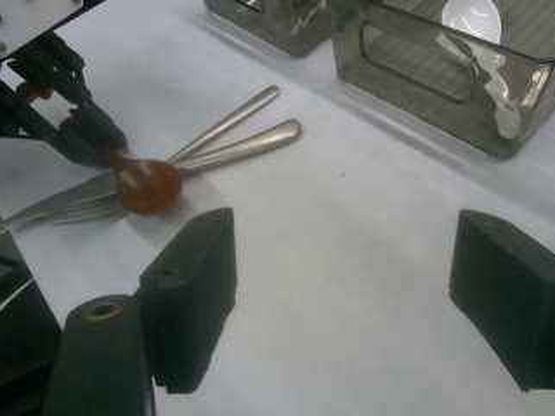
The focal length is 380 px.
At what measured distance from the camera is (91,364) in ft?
0.186

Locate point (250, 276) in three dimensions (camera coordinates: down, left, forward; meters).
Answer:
(0.041, 0.016, 0.230)

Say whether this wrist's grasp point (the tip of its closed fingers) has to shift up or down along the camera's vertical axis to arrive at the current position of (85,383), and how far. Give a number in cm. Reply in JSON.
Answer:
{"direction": "down", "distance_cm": 1.7}

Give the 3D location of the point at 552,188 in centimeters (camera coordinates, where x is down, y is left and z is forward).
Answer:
(-1.2, -16.5, 21.1)

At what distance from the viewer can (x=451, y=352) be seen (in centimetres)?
18.1

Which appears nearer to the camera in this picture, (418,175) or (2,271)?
(418,175)

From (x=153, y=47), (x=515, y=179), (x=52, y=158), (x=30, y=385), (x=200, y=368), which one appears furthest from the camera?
(x=153, y=47)

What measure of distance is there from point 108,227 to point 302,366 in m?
0.169

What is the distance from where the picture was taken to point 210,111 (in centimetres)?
31.7

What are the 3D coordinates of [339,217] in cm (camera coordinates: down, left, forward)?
(0.6, -3.9, 23.6)

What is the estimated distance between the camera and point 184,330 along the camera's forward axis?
69 millimetres

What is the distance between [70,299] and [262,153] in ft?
0.521

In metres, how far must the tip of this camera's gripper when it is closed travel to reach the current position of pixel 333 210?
0.130

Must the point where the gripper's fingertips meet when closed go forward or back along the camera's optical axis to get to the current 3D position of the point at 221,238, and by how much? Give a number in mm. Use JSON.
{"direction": "back", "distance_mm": 23}

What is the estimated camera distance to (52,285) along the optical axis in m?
0.262

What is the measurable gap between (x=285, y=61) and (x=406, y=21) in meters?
0.141

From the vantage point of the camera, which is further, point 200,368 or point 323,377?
point 323,377

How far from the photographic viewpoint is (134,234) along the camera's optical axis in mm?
267

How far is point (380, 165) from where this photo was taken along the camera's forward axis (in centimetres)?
24.9

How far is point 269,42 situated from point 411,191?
0.199 meters

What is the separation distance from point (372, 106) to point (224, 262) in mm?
224

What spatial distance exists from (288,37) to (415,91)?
0.126 m

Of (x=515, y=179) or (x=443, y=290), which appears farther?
(x=515, y=179)

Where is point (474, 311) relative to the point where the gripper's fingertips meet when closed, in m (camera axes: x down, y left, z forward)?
(0.018, -0.028, -0.026)

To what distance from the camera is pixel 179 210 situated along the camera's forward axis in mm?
269

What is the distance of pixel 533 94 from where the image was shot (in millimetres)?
182

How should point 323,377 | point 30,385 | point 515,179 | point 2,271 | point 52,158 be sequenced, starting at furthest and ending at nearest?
point 2,271 → point 52,158 → point 30,385 → point 515,179 → point 323,377
